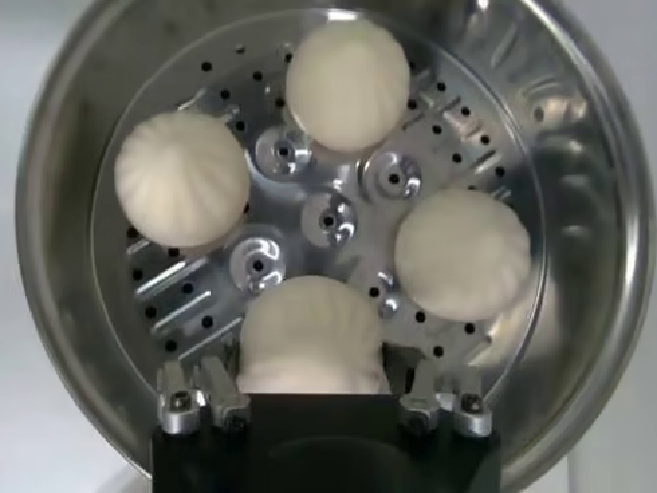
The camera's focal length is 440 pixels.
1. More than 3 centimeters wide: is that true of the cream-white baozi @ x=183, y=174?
Yes.
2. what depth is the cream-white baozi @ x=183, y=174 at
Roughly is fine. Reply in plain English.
Looks like 23 centimeters.
